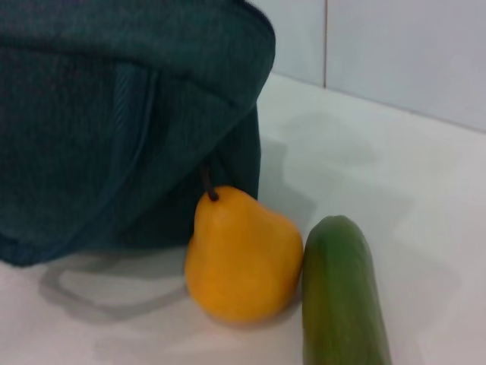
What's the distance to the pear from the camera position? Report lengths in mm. About 245 mm
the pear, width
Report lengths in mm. About 65 mm
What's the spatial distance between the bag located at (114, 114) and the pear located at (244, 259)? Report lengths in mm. About 102 mm
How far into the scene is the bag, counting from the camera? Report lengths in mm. About 193 mm
